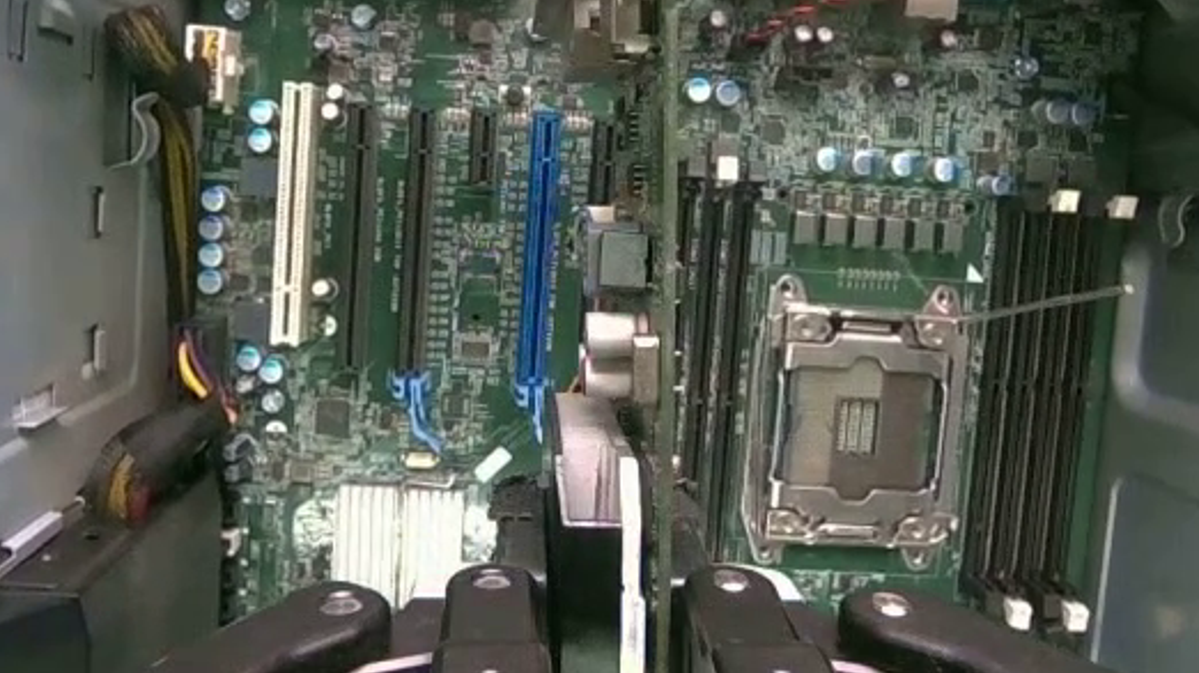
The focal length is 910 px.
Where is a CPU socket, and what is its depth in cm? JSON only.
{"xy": [855, 412], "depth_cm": 31.5}
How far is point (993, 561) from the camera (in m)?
0.318
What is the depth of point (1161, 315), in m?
0.302
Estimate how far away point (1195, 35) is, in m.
0.288
